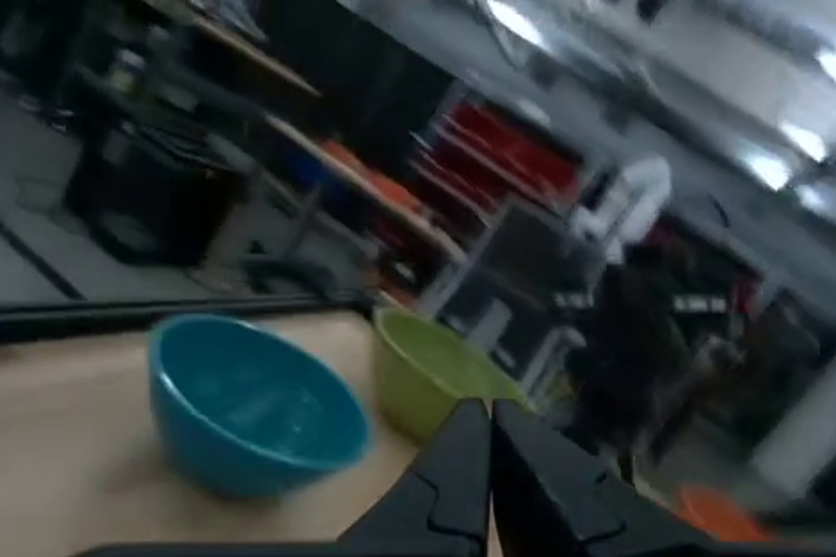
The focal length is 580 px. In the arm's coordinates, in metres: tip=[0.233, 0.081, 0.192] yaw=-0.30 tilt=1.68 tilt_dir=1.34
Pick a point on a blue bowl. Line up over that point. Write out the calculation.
Blue bowl: pixel (260, 408)
Spot straight below the gripper: below the image
Error right in the image ≈ -0.056 m
Error up in the image ≈ 0.293 m
Image right, in the arm's axes = (cos(yaw), sin(yaw)) = (cos(-0.30), sin(-0.30)) = (0.955, -0.296)
Image up, in the arm's axes = (-sin(yaw), cos(yaw)) = (0.296, 0.955)
Move = error right × image right + error up × image up = -0.056 × (0.955, -0.296) + 0.293 × (0.296, 0.955) = (0.033, 0.296) m
Goal = tip + move = (0.233, 0.081) + (0.033, 0.296) = (0.266, 0.377) m
Length of the move = √(0.033² + 0.296²) = 0.298 m
Already lined up (within 0.02 m)? 0.298 ≥ 0.02, so no
